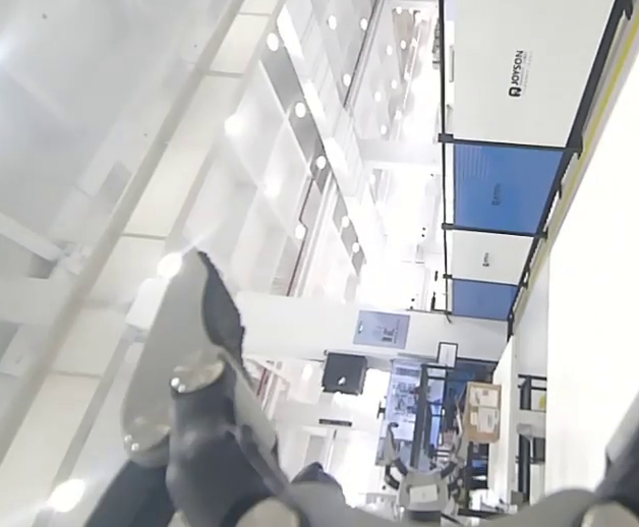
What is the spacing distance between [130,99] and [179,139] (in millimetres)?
605

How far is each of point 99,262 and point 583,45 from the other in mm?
5029

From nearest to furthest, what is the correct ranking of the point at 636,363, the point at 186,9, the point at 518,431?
1. the point at 636,363
2. the point at 518,431
3. the point at 186,9

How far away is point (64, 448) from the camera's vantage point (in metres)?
4.992

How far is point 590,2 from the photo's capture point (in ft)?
7.210

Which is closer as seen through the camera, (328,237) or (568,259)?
(568,259)

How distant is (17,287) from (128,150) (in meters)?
1.669

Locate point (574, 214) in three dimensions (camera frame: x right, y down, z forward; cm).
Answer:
(44.2, -8.4, 70.0)

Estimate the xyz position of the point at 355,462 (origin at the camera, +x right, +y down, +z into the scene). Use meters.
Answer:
(0.616, 2.721, 6.600)

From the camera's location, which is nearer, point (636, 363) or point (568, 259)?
point (636, 363)

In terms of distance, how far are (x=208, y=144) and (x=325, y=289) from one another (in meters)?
2.721

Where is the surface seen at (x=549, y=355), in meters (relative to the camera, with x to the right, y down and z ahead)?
(0.441, 0.177, 0.797)

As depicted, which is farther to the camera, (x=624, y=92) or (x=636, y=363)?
(x=624, y=92)

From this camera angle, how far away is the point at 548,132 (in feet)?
10.379

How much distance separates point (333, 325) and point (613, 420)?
19.958 ft

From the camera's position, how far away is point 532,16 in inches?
94.02

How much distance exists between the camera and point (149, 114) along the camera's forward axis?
18.661 ft

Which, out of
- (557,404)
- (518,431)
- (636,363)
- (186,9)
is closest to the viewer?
(636,363)

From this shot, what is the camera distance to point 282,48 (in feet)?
21.024

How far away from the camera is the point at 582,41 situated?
241.9cm

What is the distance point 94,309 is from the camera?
5.344 metres

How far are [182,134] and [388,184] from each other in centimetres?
284.4

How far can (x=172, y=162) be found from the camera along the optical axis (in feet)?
18.612
